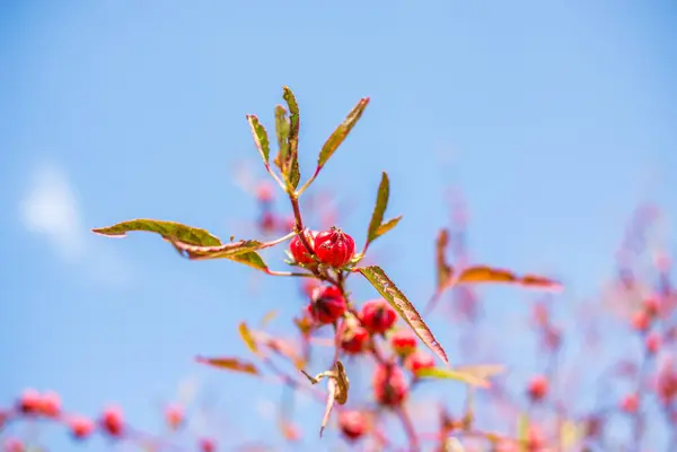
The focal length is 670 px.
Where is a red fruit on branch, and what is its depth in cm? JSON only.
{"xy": [389, 385], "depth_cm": 53.6}
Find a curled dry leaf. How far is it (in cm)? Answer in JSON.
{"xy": [403, 307], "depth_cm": 33.7}
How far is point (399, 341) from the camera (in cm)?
51.7
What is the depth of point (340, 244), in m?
0.37
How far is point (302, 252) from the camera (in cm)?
38.7
